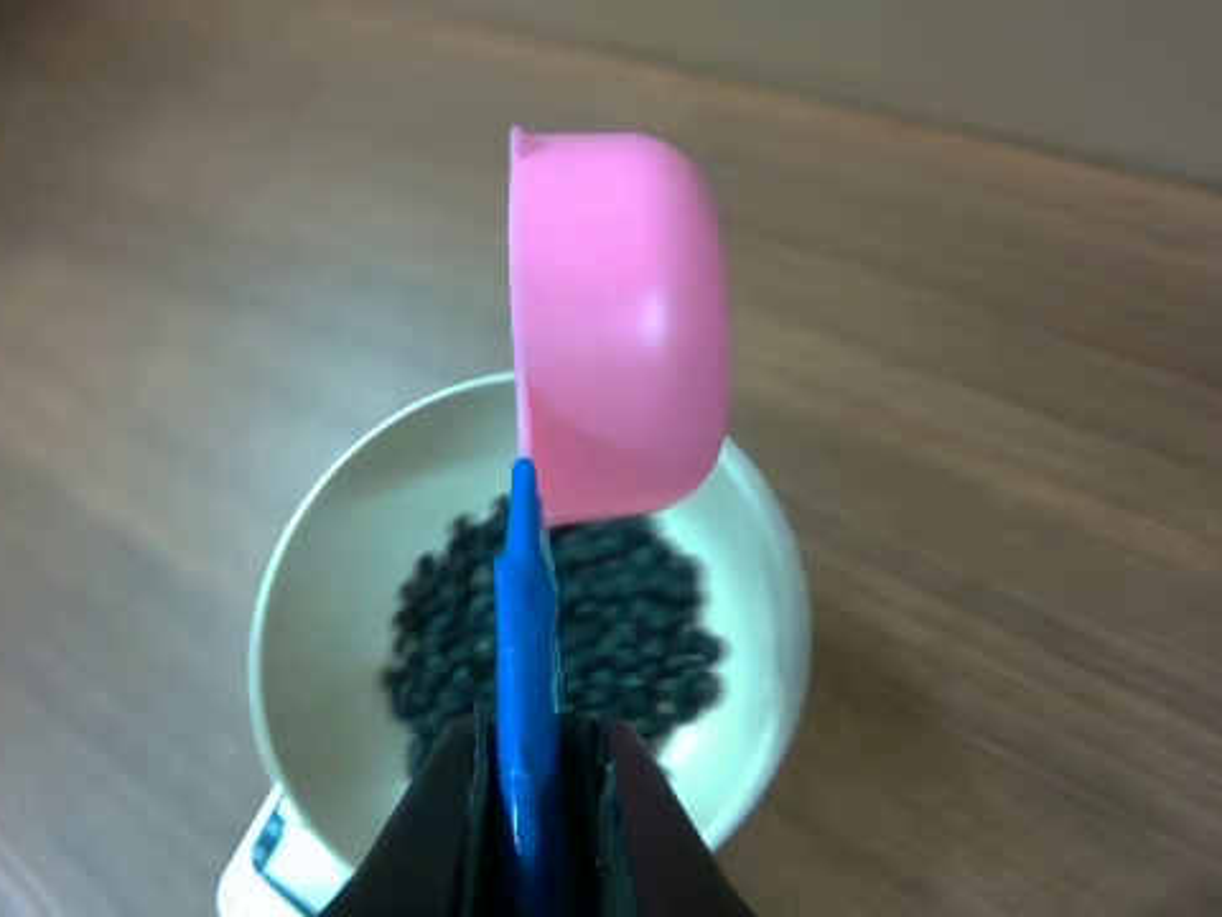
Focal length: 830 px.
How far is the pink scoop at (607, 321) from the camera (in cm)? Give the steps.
Actual span ≈ 3.3 cm
Edge pixels: (512, 327), (725, 314)
Apparent span = √((725 − 512)² + (327 − 314)²) = 213 px
Depth = focal length × actual span ÷ apparent span = 830 × 3.3 ÷ 213 = 12.9 cm
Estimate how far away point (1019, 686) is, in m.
0.30
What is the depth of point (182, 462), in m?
0.43
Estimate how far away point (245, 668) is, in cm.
37.2
